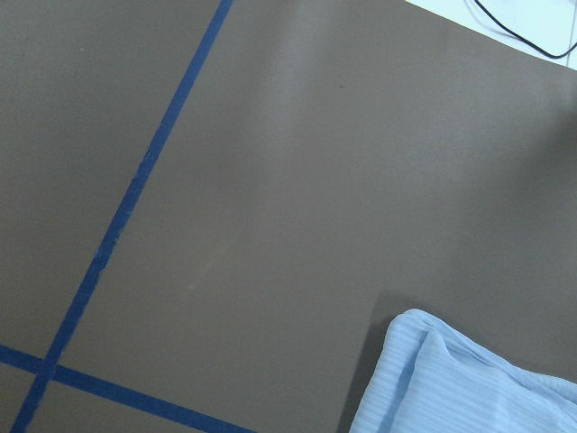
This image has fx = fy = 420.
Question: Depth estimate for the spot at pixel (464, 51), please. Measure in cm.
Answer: approximately 39.8 centimetres

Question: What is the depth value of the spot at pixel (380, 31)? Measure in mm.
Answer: approximately 387 millimetres

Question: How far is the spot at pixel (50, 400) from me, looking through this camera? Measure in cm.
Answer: approximately 26.6 centimetres

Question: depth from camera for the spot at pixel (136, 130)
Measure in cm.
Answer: approximately 32.2 centimetres

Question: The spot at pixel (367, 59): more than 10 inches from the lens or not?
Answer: yep

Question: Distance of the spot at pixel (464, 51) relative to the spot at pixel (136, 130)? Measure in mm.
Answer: approximately 308 millimetres

